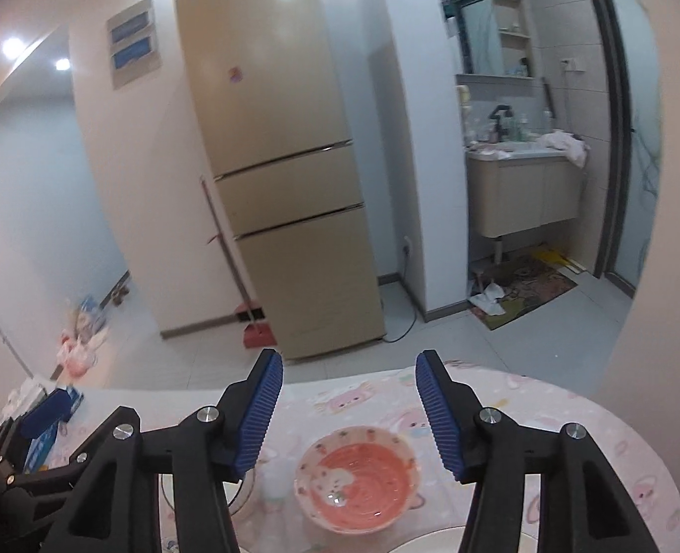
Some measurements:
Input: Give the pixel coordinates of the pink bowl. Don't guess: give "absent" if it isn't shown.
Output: (x=360, y=482)
